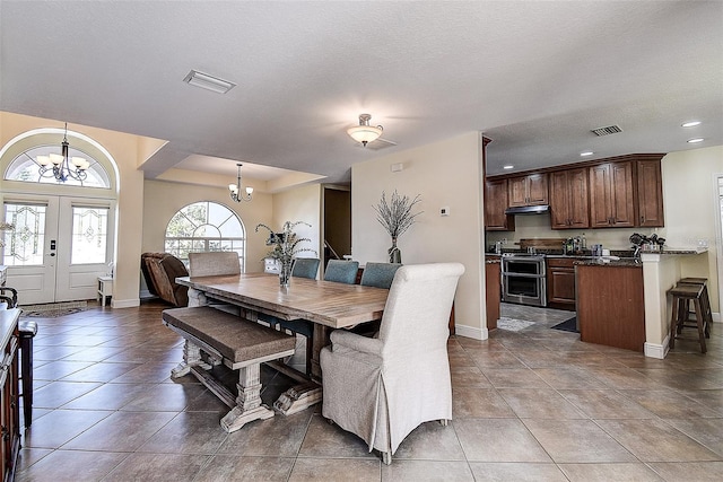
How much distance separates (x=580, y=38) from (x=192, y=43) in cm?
248

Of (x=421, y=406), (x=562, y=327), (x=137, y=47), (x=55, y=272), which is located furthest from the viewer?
(x=55, y=272)

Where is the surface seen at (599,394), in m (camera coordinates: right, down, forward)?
(1.71, 1.10, 2.32)

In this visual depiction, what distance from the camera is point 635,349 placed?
10.6 ft

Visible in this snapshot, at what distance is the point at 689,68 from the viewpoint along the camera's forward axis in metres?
2.44

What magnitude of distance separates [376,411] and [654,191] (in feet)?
18.5

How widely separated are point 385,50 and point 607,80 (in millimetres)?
1836

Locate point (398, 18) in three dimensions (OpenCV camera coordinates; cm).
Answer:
(21, -129, 187)

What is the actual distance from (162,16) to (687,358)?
4957 mm

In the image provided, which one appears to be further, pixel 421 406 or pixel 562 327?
pixel 562 327

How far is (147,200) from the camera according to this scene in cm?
696

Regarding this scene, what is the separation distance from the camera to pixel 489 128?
3.65m

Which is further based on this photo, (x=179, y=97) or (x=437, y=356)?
(x=179, y=97)

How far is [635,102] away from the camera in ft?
10.1

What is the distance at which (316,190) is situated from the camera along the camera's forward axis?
7395mm

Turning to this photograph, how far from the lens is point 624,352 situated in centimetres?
320

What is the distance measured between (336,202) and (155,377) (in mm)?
6587

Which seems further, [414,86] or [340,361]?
[414,86]

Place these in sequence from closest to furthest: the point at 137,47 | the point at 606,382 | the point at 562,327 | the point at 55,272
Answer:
the point at 137,47
the point at 606,382
the point at 562,327
the point at 55,272

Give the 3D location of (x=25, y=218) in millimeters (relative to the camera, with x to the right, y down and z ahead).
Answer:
(-5659, -380, 5457)

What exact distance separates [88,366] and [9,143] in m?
4.53

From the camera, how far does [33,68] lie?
2.40 m

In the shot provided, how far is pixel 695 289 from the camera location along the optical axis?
11.2ft
